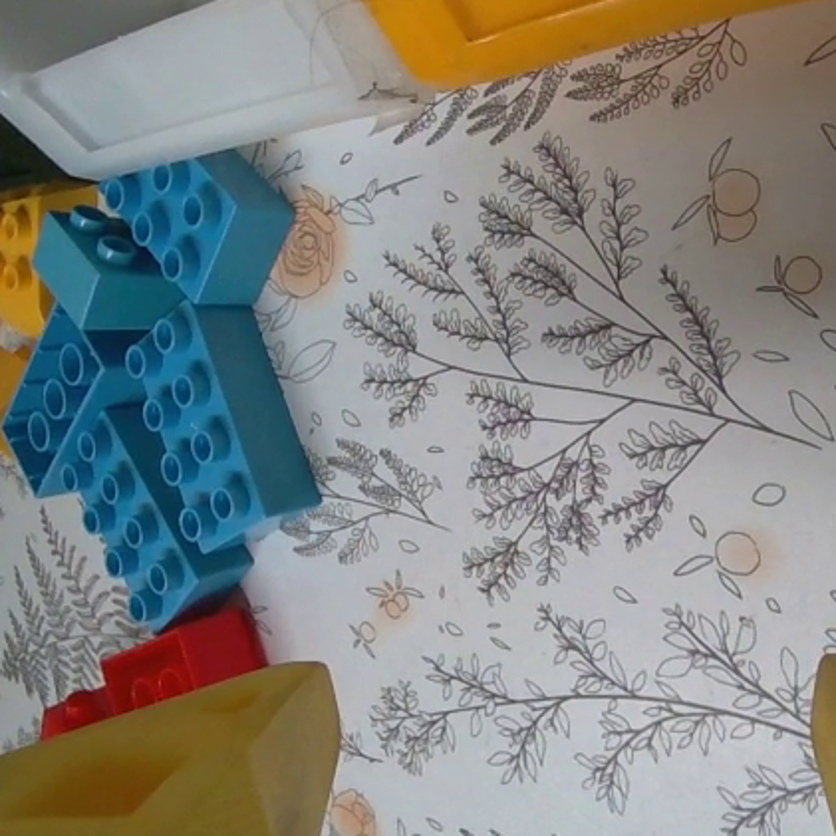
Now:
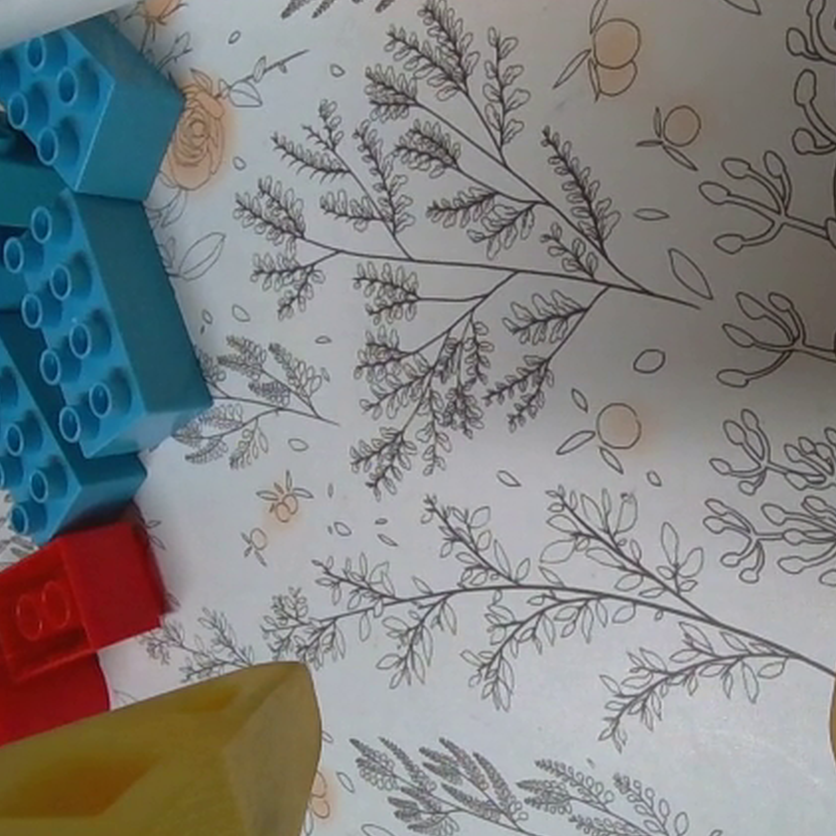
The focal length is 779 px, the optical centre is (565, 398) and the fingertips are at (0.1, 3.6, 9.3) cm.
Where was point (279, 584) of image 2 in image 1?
[389, 677]
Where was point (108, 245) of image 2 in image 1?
[224, 353]
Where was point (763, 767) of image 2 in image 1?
out of view
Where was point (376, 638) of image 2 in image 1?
[487, 735]
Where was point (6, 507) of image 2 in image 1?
[117, 588]
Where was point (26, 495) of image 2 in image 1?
[143, 584]
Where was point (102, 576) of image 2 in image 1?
[214, 662]
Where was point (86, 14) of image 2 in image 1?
[216, 148]
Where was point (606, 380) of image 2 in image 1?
[725, 509]
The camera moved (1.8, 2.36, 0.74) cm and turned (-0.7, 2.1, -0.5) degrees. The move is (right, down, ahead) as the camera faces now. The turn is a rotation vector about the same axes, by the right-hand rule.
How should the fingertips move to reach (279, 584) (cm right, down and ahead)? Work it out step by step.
Same point in image 1: (389, 677)
Lens distortion: small
Without the rotation = (389, 677) rotated by (0.7, -2.1, 0.5) degrees = (357, 667)
Disparity in y = 667 - 584 = 83 px
Pixels from centre = 667 - 398 = 269 px
Depth = (focal length * move down - pixels from centre * move ahead) / disparity = (779 * 2.36 - 269 * 0.74) / 83 = (1838.44 - 199.06) / 83 = 1639.38 / 83 = 19.8 cm
Right of the camera = (x - centre x) * depth / focal length = (279 - 565) * 19.8 / 779 = -7.3 cm
Down from the camera = (y - centre y) * depth / focal length = (584 - 398) * 19.8 / 779 = 4.7 cm
From the fingertips = (right, down, depth) - fingertips = (-7.3, 4.7, 19.8) - (0.1, 3.6, 9.3) = (-7.4, 1.1, 10.5) cm
Between the fingers? no
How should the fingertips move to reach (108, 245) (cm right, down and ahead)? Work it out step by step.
Same point in image 1: (224, 353)
Lens distortion: small
Without the rotation = (224, 353) rotated by (0.7, -2.1, 0.5) degrees = (190, 339)
Disparity in y = 339 - 245 = 94 px
Pixels from centre = 339 - 398 = -59 px
Depth = (focal length * move down - pixels from centre * move ahead) / disparity = (779 * 2.36 - (-59) * 0.74) / 94 = (1838.44 - (-43.66)) / 94 = 1882.1 / 94 = 20.0 cm
Right of the camera: about -11.9 cm
Down from the camera: about -4.0 cm
From the fingertips = (right, down, depth) - fingertips = (-11.9, -4.0, 20.0) - (0.1, 3.6, 9.3) = (-12.0, -7.6, 10.7) cm
Between the fingers? no
